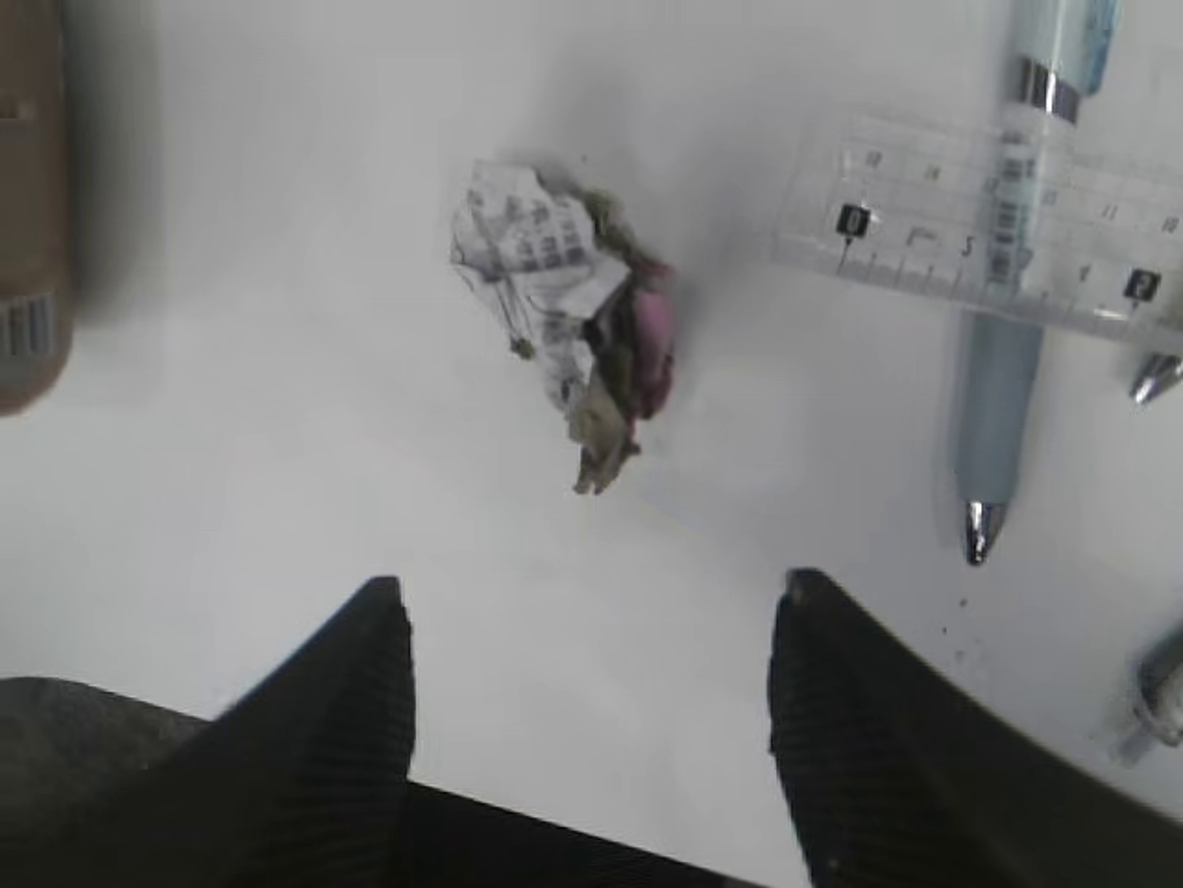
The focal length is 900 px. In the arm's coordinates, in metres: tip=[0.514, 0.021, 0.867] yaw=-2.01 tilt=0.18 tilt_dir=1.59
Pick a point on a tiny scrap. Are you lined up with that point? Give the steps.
Tiny scrap: pixel (551, 259)
Going straight down, the gripper lands at: (618, 449)
Offset right in the image ≈ -0.016 m
Offset up in the image ≈ 0.022 m
Image right, in the arm's axes = (cos(yaw), sin(yaw)) = (cos(-2.01), sin(-2.01)) = (-0.425, -0.905)
Image up, in the arm's axes = (-sin(yaw), cos(yaw)) = (0.905, -0.425)
Move = offset right × image right + offset up × image up = -0.016 × (-0.425, -0.905) + 0.022 × (0.905, -0.425) = (0.027, 0.005) m
Target = tip + move = (0.514, 0.021) + (0.027, 0.005) = (0.541, 0.026) m
Distance to move = √(0.027² + 0.005²) = 0.027 m
Lined up (within 0.02 m)? 0.027 ≥ 0.02, so no
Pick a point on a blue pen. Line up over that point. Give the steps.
Blue pen: pixel (1061, 36)
Going straight down, the gripper lands at: (618, 449)
Offset right in the image ≈ 0.066 m
Offset up in the image ≈ 0.063 m
Image right, in the arm's axes = (cos(yaw), sin(yaw)) = (cos(-2.01), sin(-2.01)) = (-0.425, -0.905)
Image up, in the arm's axes = (-sin(yaw), cos(yaw)) = (0.905, -0.425)
Move = offset right × image right + offset up × image up = 0.066 × (-0.425, -0.905) + 0.063 × (0.905, -0.425) = (0.029, -0.087) m
Target = tip + move = (0.514, 0.021) + (0.029, -0.087) = (0.543, -0.066) m
Distance to move = √(0.029² + (-0.087)²) = 0.092 m
Lined up before moving (within 0.02 m)? 0.092 ≥ 0.02, so no
